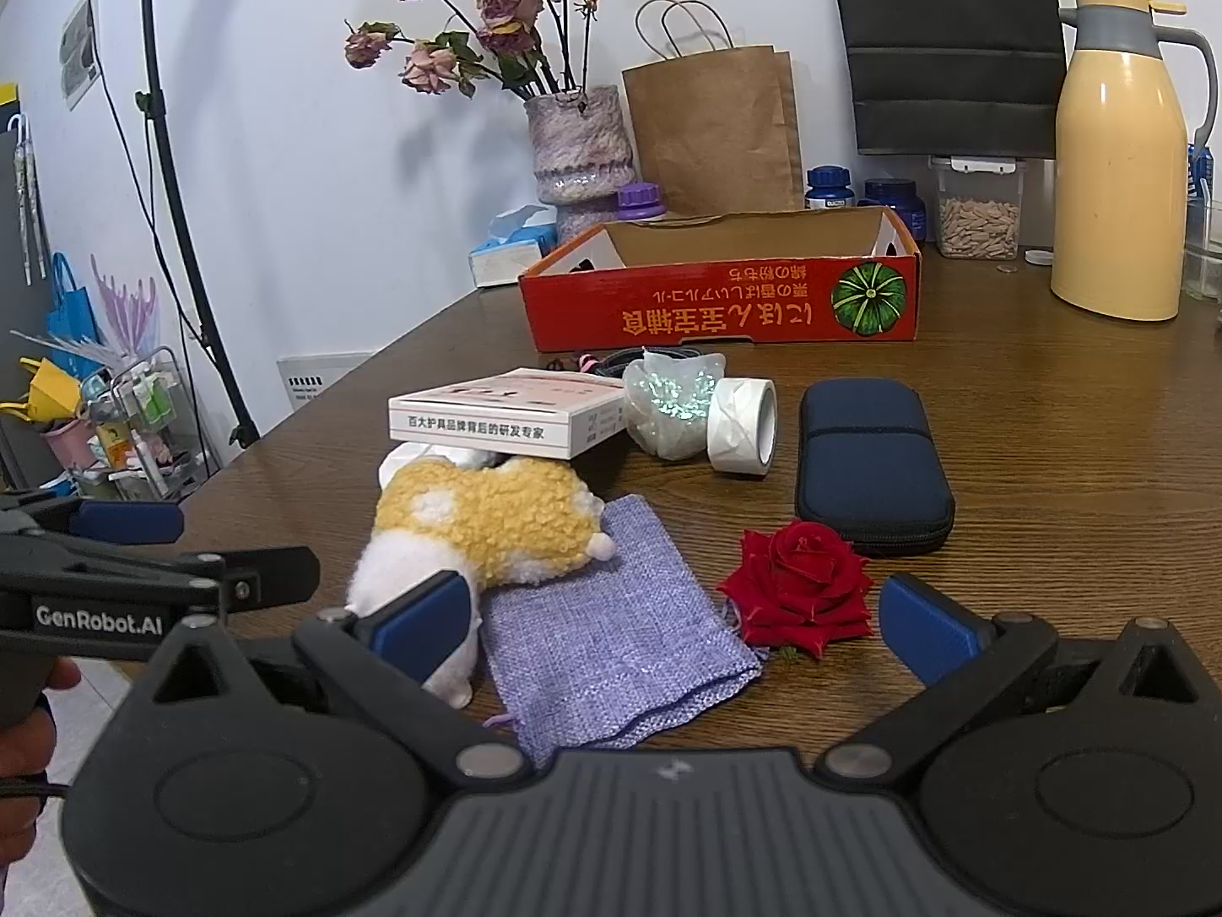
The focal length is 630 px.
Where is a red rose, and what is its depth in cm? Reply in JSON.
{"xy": [799, 583], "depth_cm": 22.4}
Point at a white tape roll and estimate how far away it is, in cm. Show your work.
Position in the image: (743, 415)
Edges: (740, 473), (743, 378)
Size in the image = √((743 - 740)² + (473 - 378)²) = 95 px
Physical size ≈ 4.9 cm
Distance = focal length · physical size / size in the image = 630 · 4.9 / 95 = 32.5 cm
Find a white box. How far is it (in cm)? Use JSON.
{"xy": [527, 411], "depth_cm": 27.4}
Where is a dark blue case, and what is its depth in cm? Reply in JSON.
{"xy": [869, 469], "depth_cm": 28.9}
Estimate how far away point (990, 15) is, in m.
0.519
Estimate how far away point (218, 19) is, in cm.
86.2
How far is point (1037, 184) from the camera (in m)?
0.685
